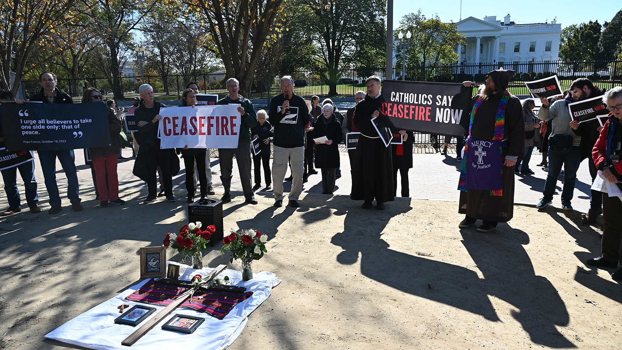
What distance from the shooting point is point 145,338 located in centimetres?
321

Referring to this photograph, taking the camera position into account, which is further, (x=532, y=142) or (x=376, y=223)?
(x=532, y=142)

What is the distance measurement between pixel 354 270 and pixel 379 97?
2958mm

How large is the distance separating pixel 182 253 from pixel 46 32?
1509 centimetres

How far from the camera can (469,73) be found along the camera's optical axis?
142 ft

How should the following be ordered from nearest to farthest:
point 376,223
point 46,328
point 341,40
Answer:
1. point 46,328
2. point 376,223
3. point 341,40

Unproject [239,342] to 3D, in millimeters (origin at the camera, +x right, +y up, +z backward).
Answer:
(-559, -1302, -3246)

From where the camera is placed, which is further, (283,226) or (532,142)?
(532,142)

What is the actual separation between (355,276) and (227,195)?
3667mm

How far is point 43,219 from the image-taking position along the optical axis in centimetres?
655

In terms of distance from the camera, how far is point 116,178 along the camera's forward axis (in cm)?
731

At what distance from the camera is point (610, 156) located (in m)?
4.32

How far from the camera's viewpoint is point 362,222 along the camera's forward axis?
621cm

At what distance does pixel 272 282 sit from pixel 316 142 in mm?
4079

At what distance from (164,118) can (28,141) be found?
210 centimetres

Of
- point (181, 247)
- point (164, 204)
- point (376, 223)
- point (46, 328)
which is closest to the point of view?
point (46, 328)

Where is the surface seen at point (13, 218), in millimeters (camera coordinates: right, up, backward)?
(-4729, -695, -6617)

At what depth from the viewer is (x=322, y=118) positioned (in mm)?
8016

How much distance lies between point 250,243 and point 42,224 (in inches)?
161

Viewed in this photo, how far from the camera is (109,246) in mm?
5316

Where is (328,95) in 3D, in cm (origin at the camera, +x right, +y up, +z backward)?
(138, 622, -3256)

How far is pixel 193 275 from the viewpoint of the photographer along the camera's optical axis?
14.0 feet

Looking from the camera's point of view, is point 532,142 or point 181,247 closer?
point 181,247
